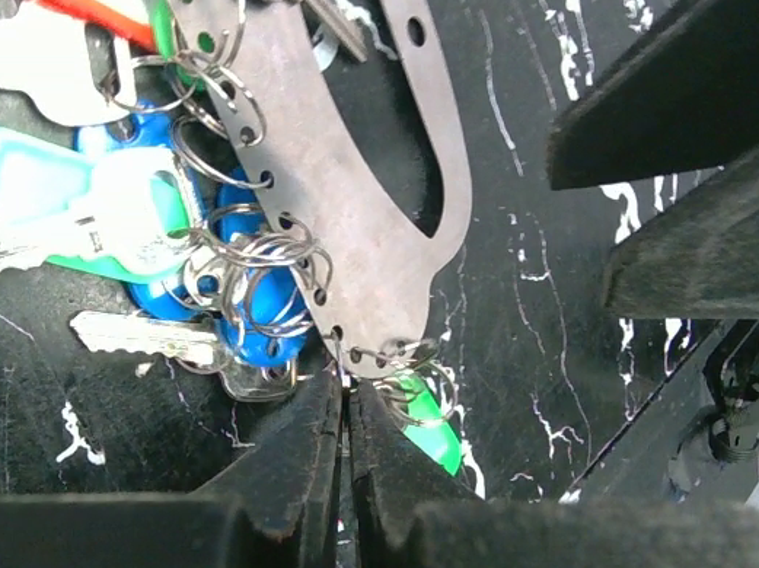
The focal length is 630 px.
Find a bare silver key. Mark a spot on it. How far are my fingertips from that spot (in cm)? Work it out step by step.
Where the fingertips would meet: pixel (344, 390), depth ~ 14.9 cm
Bare silver key: pixel (182, 341), depth ~ 14.2 cm
Forward = object depth - fingertip depth = 14.2 - 14.9 = -0.7 cm
Right of the fingertips ~ -3.6 cm
Down from the fingertips ~ -1.2 cm
Distance = sqrt(forward**2 + right**2 + down**2) = sqrt((-0.7)**2 + (-3.6)**2 + (-1.2)**2) = 3.9 cm
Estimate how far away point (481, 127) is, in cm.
20.1
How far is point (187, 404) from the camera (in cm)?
14.7
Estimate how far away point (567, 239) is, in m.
0.237
